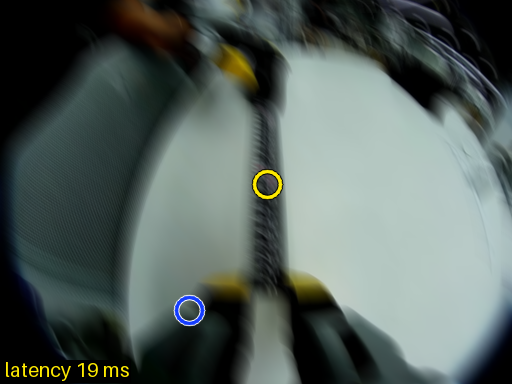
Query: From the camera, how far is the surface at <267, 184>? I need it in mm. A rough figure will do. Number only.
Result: 153
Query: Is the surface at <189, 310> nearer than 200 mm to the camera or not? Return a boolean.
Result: true
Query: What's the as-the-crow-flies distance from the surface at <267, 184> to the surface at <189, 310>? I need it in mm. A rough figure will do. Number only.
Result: 136
